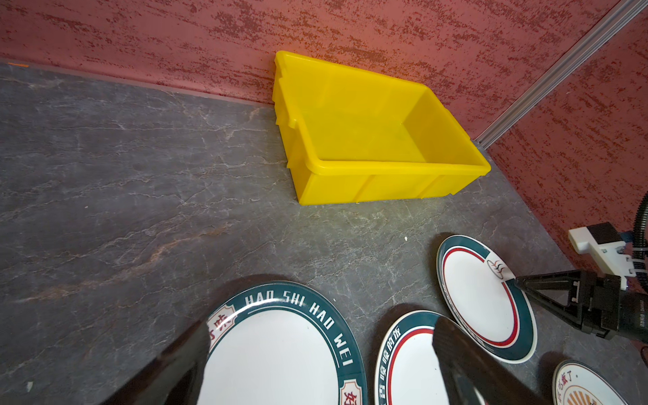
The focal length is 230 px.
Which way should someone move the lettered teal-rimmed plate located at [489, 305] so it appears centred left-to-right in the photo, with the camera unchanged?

left

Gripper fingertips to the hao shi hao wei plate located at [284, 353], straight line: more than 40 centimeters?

no

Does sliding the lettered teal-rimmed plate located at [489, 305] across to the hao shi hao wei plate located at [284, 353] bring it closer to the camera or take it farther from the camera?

closer

